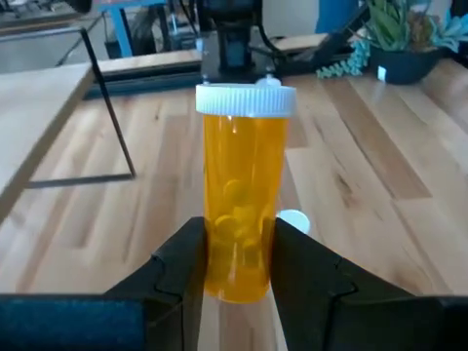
alignment offset from the gripper's centerline to the orange medicine bottle (inches; count right and down as positive)	-0.1, -0.7
